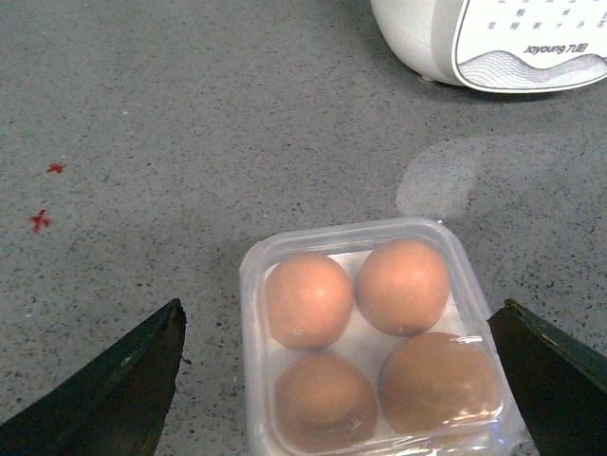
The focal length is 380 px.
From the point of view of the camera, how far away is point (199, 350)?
0.195 metres

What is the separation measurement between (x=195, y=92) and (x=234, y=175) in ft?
0.340

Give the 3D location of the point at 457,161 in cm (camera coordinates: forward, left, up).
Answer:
(27.8, -11.4, 5.3)

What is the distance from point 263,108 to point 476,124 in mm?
172

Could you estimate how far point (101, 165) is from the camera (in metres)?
0.269

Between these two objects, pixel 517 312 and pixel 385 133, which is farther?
pixel 385 133

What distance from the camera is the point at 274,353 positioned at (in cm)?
14.6

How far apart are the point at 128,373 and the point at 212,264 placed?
15.4 centimetres

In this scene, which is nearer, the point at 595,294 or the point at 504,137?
the point at 595,294

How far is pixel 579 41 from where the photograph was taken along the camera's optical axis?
25.9cm

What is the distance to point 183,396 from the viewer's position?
0.182 metres

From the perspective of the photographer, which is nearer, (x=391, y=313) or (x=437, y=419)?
(x=437, y=419)

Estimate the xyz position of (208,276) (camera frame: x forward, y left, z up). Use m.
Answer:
(0.219, 0.055, -0.025)

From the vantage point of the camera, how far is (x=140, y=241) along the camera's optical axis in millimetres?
232

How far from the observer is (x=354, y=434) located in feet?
0.415

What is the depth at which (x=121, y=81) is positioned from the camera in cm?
32.7

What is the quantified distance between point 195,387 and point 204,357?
0.048ft
